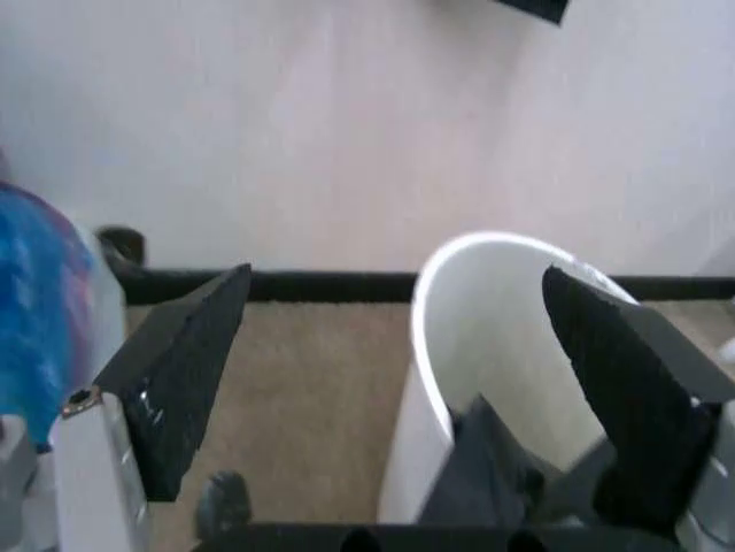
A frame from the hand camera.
* **lens-to-point (536, 100) distance:** 22.4in
* **depth at point (22, 174):** 18.3in
* **point (577, 242) z-depth:** 30.1in
* **point (70, 303)/point (363, 94) closer to camera:** Point (70, 303)
* **point (360, 86)–point (577, 242) distance:** 21.1in
* **estimated depth of point (596, 44):** 21.2in
